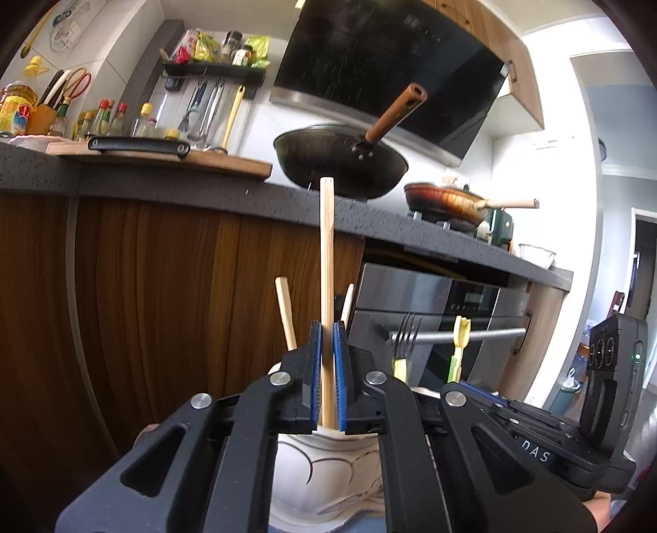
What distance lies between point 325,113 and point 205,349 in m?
0.88

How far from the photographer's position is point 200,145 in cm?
70.1

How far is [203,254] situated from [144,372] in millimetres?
229

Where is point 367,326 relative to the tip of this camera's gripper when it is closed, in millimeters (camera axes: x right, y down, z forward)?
(71, 61, 280)

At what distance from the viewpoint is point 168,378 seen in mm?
323

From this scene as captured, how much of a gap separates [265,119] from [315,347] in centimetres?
93.0

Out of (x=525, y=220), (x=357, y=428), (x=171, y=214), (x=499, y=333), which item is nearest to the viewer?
(x=357, y=428)

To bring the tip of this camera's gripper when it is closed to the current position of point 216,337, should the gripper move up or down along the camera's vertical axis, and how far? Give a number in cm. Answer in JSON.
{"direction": "down", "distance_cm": 6.6}

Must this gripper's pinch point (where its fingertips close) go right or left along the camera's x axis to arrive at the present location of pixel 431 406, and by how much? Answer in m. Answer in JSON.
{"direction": "right", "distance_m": 0.035}

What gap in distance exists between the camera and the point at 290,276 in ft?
1.16

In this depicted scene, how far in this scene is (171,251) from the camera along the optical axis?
297mm

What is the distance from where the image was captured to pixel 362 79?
2.363ft

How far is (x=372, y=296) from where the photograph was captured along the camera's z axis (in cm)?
40.2

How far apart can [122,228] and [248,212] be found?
7.59 inches

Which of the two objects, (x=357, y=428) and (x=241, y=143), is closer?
(x=357, y=428)

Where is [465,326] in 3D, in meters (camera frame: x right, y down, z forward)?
(0.109, 0.045, 0.172)

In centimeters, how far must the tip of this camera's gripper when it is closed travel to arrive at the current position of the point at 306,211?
21.5

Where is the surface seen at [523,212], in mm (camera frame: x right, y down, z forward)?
(989, -279, 951)

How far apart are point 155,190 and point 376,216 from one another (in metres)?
0.30

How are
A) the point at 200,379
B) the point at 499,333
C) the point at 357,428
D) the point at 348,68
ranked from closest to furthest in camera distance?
the point at 357,428, the point at 200,379, the point at 499,333, the point at 348,68

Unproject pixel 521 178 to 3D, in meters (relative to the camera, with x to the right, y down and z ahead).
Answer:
(1.019, -0.469, 0.955)

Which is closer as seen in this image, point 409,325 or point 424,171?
point 409,325

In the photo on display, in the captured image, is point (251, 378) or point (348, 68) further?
point (348, 68)

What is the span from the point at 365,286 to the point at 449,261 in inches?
12.34

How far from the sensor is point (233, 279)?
331 mm

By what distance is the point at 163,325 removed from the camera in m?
0.31

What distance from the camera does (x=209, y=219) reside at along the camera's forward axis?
0.31m
